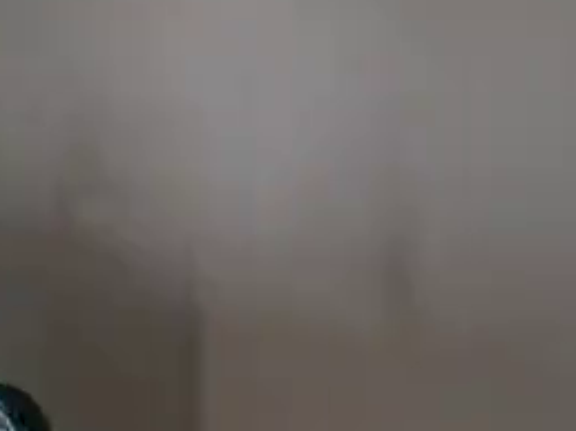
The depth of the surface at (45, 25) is sixteen inches.
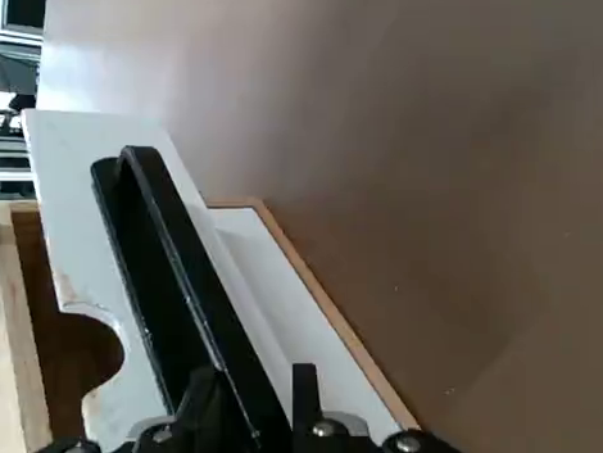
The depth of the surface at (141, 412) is six inches.
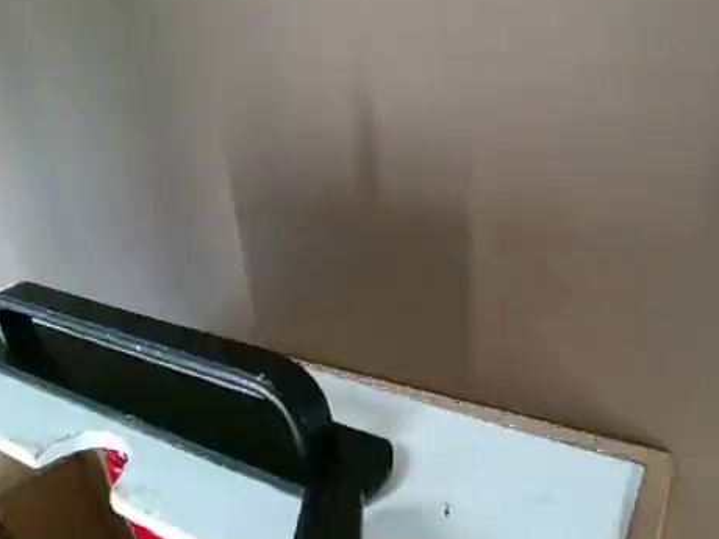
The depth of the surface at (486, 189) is twelve inches.
